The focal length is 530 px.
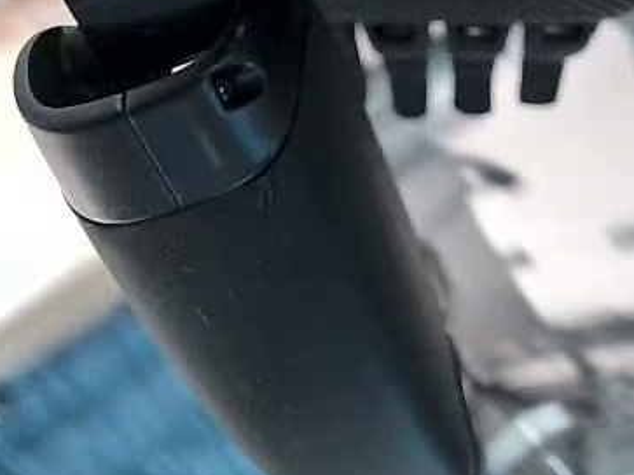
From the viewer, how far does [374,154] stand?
75 millimetres

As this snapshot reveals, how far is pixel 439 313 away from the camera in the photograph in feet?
0.306

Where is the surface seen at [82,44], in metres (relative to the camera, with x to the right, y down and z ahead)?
(-0.027, -0.023, 0.065)

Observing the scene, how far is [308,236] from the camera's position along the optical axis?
0.227 feet

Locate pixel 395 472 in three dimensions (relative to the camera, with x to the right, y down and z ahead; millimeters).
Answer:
(14, 41, 95)

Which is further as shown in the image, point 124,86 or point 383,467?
point 383,467

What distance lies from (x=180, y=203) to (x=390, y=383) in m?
0.042

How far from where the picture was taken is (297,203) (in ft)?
0.220

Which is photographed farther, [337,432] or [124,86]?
[337,432]

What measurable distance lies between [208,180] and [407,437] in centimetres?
5.5

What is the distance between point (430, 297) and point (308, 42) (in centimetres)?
4.9

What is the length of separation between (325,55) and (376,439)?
0.201 feet

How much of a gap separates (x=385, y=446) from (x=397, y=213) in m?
0.040

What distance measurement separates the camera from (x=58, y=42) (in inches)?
2.60

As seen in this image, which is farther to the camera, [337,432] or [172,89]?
[337,432]

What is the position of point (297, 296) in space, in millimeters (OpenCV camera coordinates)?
(-2, 8, 72)

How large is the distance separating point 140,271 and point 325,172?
0.026m

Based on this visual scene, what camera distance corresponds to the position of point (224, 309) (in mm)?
73

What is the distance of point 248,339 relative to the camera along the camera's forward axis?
7.6 centimetres

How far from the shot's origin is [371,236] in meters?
0.074

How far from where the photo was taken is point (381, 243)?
2.97 inches
